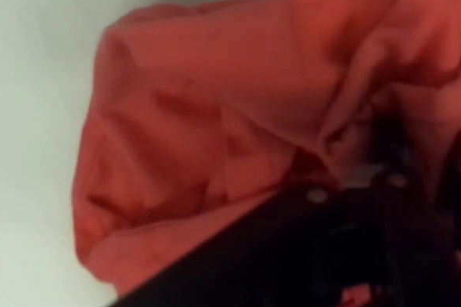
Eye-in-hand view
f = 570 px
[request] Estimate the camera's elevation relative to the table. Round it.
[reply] It's 18 cm up.
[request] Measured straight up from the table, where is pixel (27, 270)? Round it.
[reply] Its height is 0 cm.
